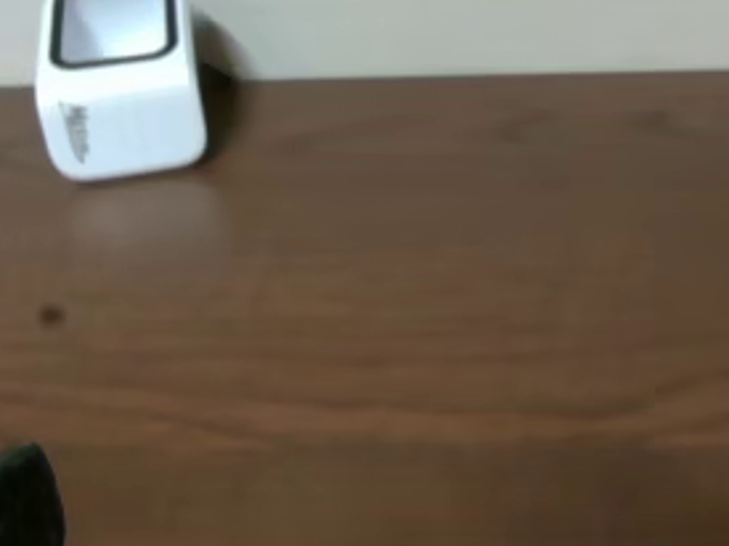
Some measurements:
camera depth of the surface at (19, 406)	14.7 inches
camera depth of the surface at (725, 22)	21.8 inches
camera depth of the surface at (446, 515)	11.8 inches
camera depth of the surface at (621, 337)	14.2 inches
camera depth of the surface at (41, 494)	3.8 inches
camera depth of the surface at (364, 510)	12.1 inches
